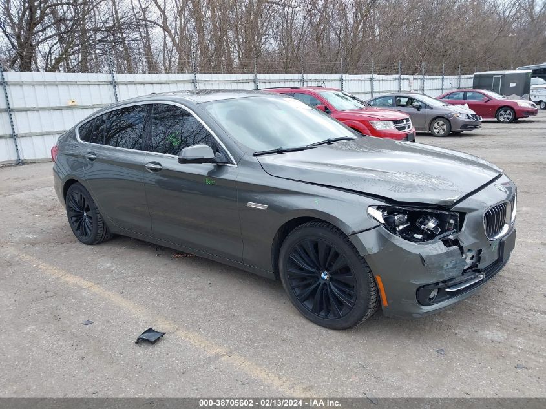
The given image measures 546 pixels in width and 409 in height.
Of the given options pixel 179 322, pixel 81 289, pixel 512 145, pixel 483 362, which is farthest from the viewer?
pixel 512 145

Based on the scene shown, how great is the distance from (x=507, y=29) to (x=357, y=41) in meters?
20.1

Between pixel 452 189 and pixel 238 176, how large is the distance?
1.60 metres

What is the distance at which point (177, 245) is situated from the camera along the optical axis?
4344mm

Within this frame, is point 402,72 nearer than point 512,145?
No

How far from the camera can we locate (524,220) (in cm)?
562

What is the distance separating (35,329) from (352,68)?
27505mm

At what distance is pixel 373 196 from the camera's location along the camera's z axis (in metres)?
2.99

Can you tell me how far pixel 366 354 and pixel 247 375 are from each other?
2.59ft

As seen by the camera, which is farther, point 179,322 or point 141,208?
point 141,208

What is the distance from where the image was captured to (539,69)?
32.7 m

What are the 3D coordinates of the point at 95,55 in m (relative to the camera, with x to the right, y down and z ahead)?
(-7.18, -6.03, 18.42)

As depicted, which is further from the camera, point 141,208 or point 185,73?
point 185,73

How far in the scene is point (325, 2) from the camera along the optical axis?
27594 mm

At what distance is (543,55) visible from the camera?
1727 inches

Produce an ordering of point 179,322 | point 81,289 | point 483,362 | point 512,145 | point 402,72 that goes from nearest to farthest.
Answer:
point 483,362
point 179,322
point 81,289
point 512,145
point 402,72

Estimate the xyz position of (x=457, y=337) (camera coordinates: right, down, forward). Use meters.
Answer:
(1.27, 0.91, 3.13)

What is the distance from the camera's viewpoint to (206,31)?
23.3 m

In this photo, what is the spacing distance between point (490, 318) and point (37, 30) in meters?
19.8

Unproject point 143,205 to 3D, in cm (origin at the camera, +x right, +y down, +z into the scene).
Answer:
(-128, 1, 450)

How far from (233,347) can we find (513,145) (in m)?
11.9

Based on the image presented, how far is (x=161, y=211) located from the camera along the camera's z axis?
432 cm

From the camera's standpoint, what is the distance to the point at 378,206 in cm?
295
